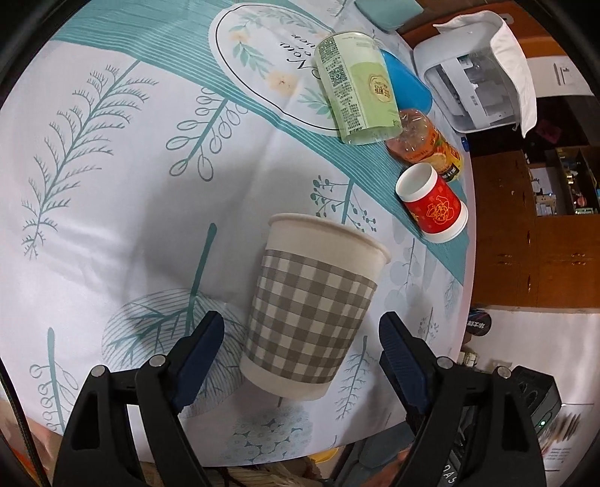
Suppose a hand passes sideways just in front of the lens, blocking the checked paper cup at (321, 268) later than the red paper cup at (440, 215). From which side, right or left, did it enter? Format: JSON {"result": "right"}
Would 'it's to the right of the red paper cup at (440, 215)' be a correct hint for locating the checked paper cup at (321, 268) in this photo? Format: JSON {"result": "no"}
